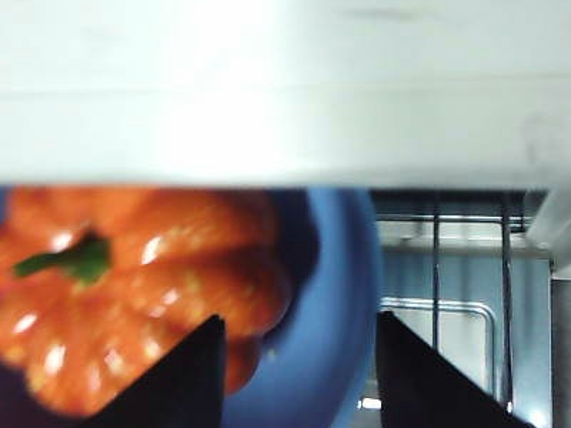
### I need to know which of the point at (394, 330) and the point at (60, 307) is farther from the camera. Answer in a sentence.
Looking at the point at (394, 330) and the point at (60, 307), the one further back is the point at (60, 307).

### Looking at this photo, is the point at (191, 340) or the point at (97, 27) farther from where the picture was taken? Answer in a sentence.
Of the point at (191, 340) and the point at (97, 27), the more remote from the camera is the point at (191, 340).

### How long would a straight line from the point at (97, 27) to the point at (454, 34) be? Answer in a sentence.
Between the point at (97, 27) and the point at (454, 34), the distance is 4.6cm.

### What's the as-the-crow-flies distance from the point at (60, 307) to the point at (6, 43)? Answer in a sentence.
A straight line from the point at (60, 307) to the point at (6, 43) would be 8.8cm long.

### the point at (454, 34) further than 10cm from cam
No.

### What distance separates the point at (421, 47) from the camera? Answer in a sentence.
Along the camera's viewing axis, the point at (421, 47) is 7.3cm out.

